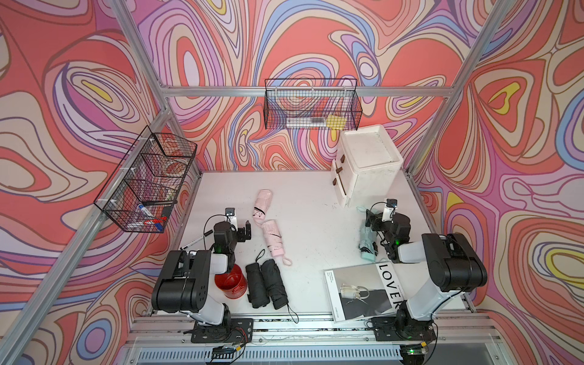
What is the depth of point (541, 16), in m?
0.604
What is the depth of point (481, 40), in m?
0.765
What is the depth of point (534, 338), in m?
0.626
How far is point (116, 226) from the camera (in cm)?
66.9
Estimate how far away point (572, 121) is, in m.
0.533
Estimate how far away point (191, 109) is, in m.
0.987
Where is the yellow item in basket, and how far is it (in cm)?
(332, 120), 92.0 cm
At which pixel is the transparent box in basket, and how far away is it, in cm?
(312, 122), 83.8 cm
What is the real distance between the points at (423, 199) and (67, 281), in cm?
136.9
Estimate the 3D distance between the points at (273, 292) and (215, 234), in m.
0.293
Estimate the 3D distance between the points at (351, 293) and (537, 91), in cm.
80.2
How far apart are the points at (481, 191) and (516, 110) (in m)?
0.273
